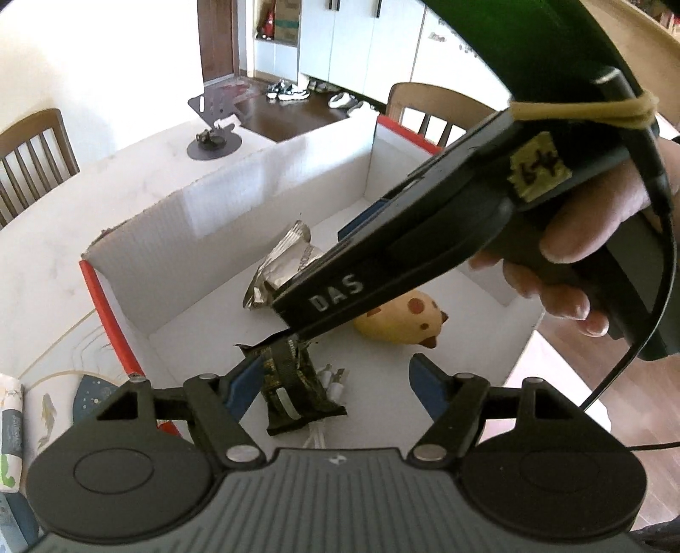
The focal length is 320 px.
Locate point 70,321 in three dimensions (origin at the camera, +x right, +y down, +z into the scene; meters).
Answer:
(-0.269, 0.039, 0.236)

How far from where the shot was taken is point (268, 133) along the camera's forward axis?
1.863 m

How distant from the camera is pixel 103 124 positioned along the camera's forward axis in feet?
2.603

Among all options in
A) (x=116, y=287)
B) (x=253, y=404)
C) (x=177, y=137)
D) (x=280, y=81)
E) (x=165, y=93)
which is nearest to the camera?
(x=116, y=287)

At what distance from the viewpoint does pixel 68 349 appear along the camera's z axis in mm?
220

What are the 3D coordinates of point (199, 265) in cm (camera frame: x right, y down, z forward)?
(-11.1, -1.4, 24.1)

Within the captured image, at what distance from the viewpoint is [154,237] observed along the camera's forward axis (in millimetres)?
190

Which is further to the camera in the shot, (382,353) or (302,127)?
(302,127)

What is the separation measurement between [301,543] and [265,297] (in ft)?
0.710

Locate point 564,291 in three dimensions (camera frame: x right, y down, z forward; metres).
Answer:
(0.087, 0.003, 0.098)

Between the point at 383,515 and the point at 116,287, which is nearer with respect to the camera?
the point at 383,515

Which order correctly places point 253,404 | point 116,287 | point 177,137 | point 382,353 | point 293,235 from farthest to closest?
1. point 177,137
2. point 293,235
3. point 382,353
4. point 253,404
5. point 116,287

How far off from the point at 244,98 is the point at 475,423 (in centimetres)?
271.5

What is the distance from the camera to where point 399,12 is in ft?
4.384

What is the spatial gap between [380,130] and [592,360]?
59.89 inches

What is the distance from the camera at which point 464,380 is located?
0.095 meters

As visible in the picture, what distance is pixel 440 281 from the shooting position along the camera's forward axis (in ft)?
1.000

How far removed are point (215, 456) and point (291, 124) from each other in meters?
2.211

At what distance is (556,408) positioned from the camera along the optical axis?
7.2 cm

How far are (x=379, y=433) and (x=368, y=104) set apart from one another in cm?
229.2

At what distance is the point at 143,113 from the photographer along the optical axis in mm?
893

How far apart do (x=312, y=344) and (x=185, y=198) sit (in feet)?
0.483

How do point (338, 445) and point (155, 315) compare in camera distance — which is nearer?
point (338, 445)
